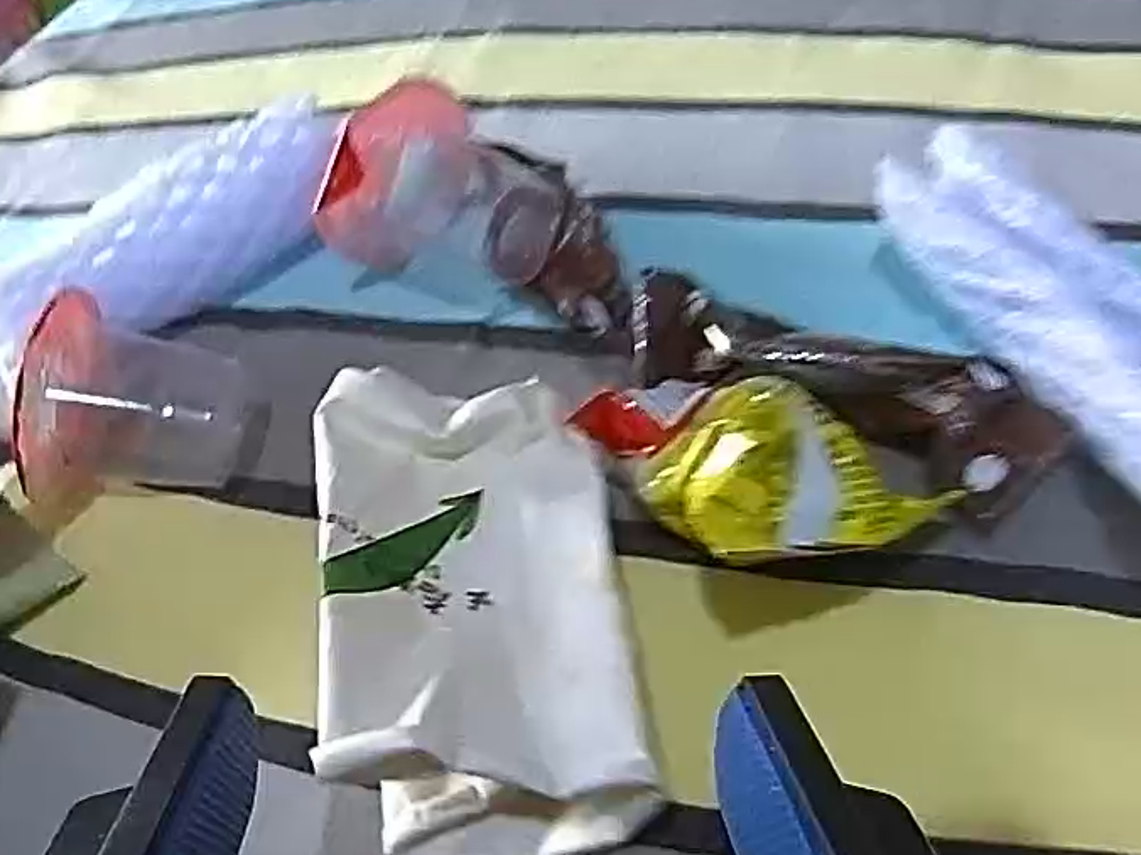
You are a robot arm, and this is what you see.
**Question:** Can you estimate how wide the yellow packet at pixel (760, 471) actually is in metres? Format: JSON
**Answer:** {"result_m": 0.036}

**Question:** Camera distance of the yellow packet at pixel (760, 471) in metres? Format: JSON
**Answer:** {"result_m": 0.152}

